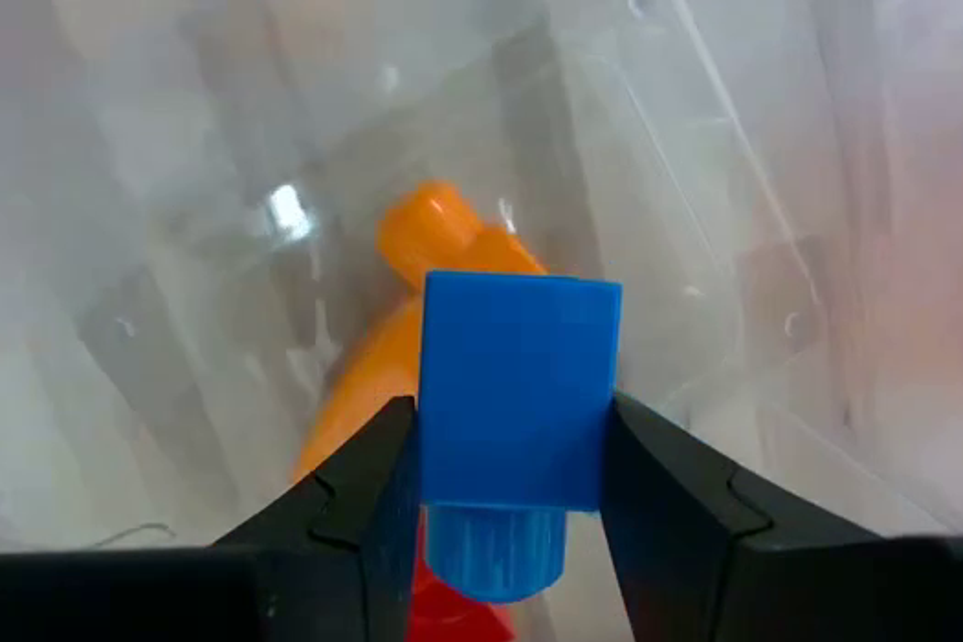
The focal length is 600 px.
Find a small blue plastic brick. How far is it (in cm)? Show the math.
Location: (518, 329)
Edge pixels: (504, 600), (524, 276)
Span in the image = sqrt((524 - 504)**2 + (600 - 276)**2) = 325 px
Actual span ~ 5.5 cm
Depth = focal length * actual span / span in the image = 600 * 5.5 / 325 = 10.2 cm
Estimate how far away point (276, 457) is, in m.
0.192
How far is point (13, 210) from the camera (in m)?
0.168
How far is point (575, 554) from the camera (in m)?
0.211
